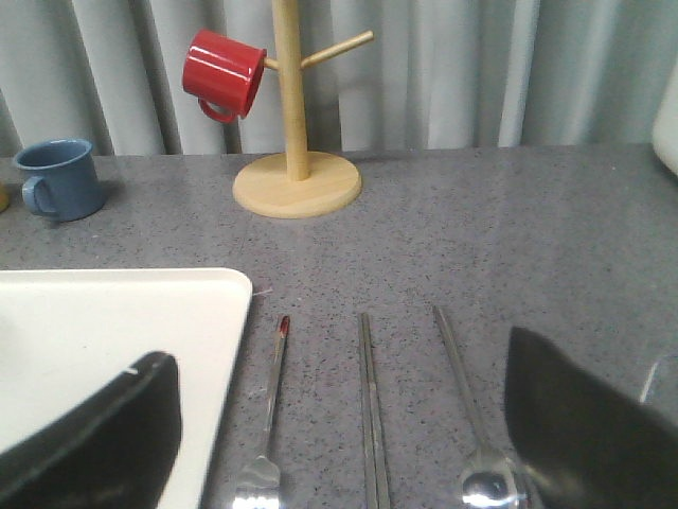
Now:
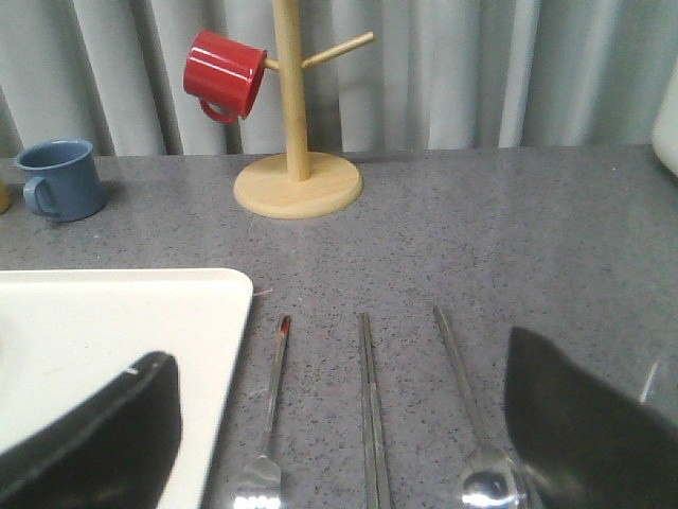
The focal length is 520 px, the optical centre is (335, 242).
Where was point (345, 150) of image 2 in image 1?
[345, 149]
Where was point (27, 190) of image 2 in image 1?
[25, 189]
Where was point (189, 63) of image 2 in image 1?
[188, 62]
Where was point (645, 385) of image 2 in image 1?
[645, 385]
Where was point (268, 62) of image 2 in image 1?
[267, 61]
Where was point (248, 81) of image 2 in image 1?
[247, 80]
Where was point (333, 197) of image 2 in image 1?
[332, 197]
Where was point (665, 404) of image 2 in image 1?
[665, 404]
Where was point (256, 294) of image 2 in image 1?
[256, 294]
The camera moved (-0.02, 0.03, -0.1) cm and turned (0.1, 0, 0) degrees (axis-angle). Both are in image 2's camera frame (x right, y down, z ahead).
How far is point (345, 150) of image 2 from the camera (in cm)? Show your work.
Match in image 1: (345, 149)
Lens distortion: small
With the camera's turn undone = (345, 149) rotated by (-0.1, 0, 0) degrees = (345, 150)
Disparity in x = 345 − 345 = 0 px, too small to triangulate
Estimated depth ≈ 69.0 cm
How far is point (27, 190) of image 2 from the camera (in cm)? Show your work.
Match in image 1: (25, 189)
Lens distortion: small
With the camera's turn undone = (25, 189) rotated by (-0.1, 0, 0) degrees = (25, 190)
Disparity in x = 25 − 27 = -2 px, too small to triangulate
Estimated depth ≈ 52.3 cm
